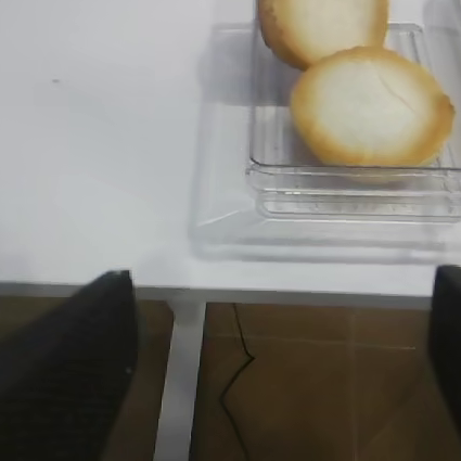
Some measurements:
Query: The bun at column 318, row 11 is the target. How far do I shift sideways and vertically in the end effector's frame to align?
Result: 2.7 centimetres to the right, then 6.0 centimetres up
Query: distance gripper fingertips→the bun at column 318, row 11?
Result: around 26.5 centimetres
